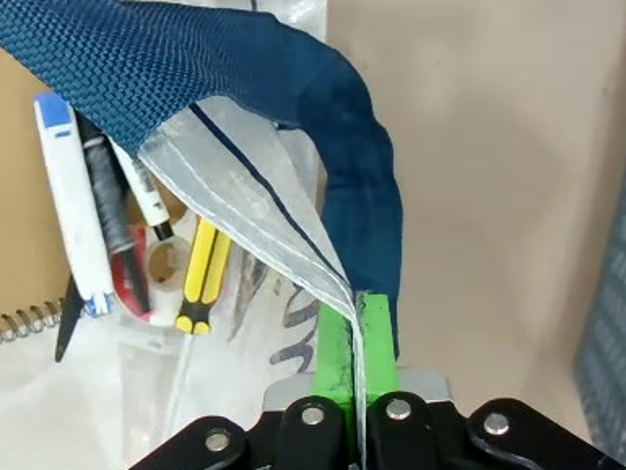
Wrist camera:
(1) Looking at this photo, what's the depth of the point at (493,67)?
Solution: 22.3 centimeters
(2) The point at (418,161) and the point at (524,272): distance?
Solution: 6.3 centimeters
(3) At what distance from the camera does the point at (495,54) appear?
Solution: 22.2 centimeters
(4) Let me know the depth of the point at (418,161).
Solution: 23.6 centimeters
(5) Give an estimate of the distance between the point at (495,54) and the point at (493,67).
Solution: 0.5 centimeters
